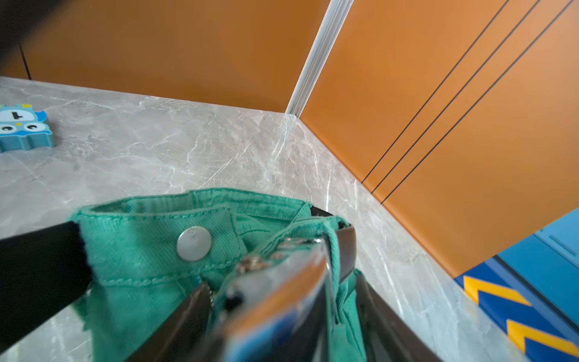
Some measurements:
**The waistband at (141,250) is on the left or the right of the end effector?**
Left

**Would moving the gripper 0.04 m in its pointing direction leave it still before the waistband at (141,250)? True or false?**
False

